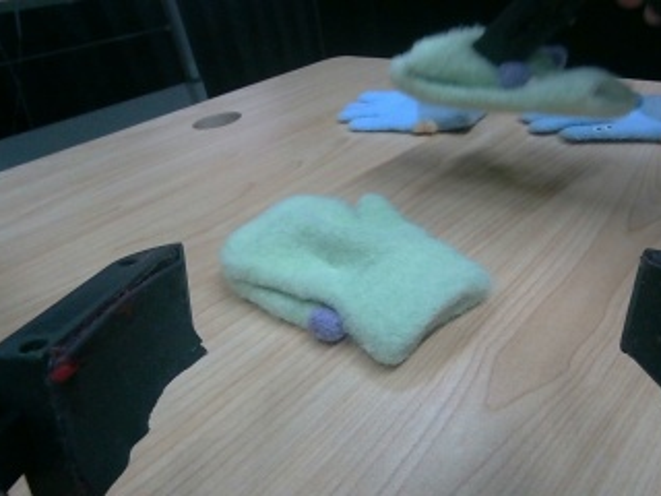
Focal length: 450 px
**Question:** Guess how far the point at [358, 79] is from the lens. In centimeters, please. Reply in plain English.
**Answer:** Along the camera's viewing axis, the point at [358, 79] is 51.8cm out.

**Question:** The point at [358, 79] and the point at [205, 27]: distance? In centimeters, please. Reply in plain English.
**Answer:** The distance of the point at [358, 79] from the point at [205, 27] is about 139.5cm.

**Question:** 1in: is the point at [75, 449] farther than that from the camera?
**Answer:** yep

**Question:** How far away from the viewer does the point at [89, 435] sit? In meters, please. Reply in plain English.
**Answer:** The camera is separated from the point at [89, 435] by 0.067m.

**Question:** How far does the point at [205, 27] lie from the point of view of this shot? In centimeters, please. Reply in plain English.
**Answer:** The camera is separated from the point at [205, 27] by 167.4cm.

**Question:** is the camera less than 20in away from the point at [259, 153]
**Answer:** yep

